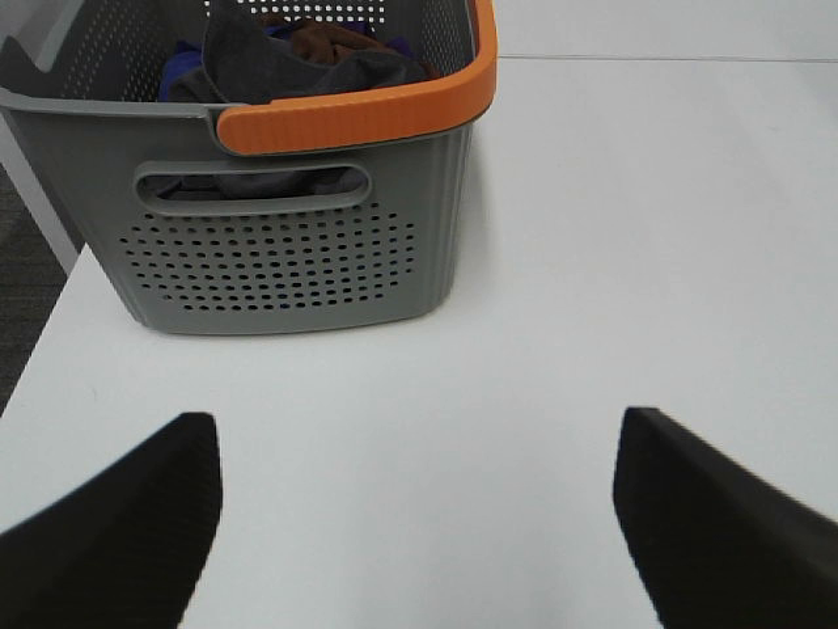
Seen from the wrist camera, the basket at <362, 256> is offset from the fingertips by 30 millimeters to the left.
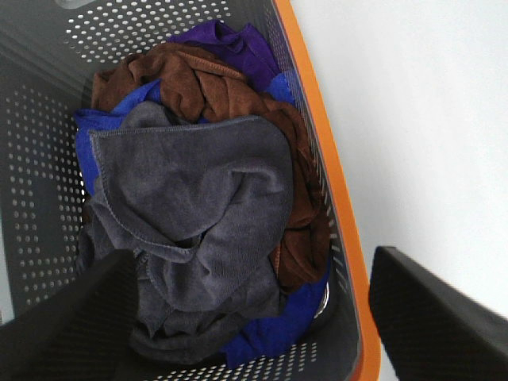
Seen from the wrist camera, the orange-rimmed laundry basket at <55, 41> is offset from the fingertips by 192 millimeters to the left.
